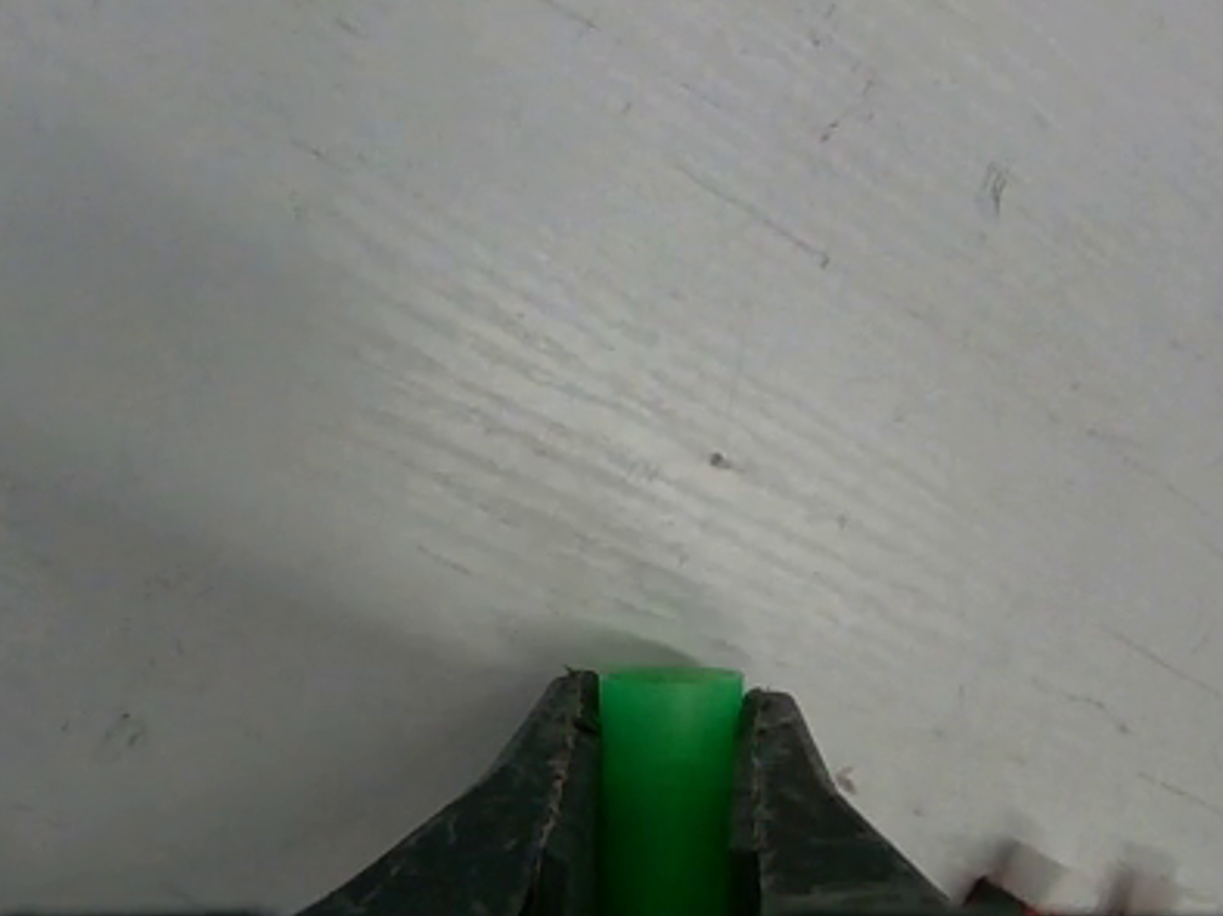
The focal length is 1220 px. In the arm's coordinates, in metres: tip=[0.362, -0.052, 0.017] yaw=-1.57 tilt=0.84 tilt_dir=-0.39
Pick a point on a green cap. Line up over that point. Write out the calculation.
Green cap: pixel (665, 715)
Spot straight below the gripper: (667, 706)
Offset right in the image: about -0.008 m
Offset up in the image: about 0.004 m
Image right, in the arm's axes = (cos(yaw), sin(yaw)) = (cos(-1.57), sin(-1.57)) = (0.001, -1.000)
Image up, in the arm's axes = (-sin(yaw), cos(yaw)) = (1.000, 0.001)
Move = offset right * image right + offset up * image up = -0.008 * (0.001, -1.000) + 0.004 * (1.000, 0.001) = (0.004, 0.008) m
Goal = tip + move = (0.362, -0.052) + (0.004, 0.008) = (0.366, -0.044) m
Length of the move = sqrt(0.004^2 + 0.008^2) = 0.009 m
Lined up before the move (within 0.02 m)? 0.009 < 0.02, so yes
